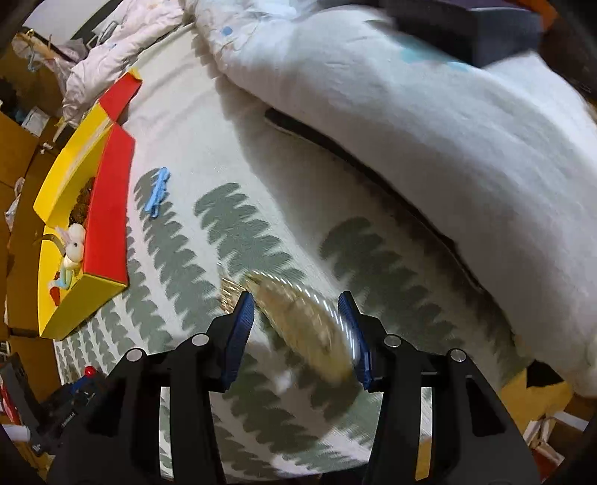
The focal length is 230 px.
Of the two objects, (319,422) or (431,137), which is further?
(319,422)

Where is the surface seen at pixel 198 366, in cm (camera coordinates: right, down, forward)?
(-3.3, 4.3, 6.5)

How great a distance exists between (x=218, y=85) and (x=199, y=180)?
0.505 ft

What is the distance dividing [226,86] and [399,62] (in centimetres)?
25.1

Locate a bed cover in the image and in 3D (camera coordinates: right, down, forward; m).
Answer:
[238,231], at (-0.045, -0.007, 0.181)

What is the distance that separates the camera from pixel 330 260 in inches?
6.43

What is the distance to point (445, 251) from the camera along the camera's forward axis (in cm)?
14.7

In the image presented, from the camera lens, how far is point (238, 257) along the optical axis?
17.5cm

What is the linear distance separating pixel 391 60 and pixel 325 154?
12.2 centimetres

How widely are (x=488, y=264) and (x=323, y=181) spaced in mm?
141

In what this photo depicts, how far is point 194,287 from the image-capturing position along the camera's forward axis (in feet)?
0.576

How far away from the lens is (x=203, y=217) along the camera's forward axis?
0.191 m

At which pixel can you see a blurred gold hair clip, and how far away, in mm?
[298,317], 133 mm

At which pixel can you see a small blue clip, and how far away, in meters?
(157,191), 0.205 meters

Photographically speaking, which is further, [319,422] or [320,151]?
[320,151]

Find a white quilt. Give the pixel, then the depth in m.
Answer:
(410, 123), 0.075 m

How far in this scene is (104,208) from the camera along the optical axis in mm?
189

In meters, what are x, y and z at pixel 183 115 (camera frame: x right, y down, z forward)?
(-0.151, -0.169, 0.254)

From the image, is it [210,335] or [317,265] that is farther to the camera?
[317,265]

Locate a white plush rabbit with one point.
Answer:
(74, 242)

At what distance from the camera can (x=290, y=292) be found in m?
0.142

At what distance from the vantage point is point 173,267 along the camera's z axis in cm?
18.4
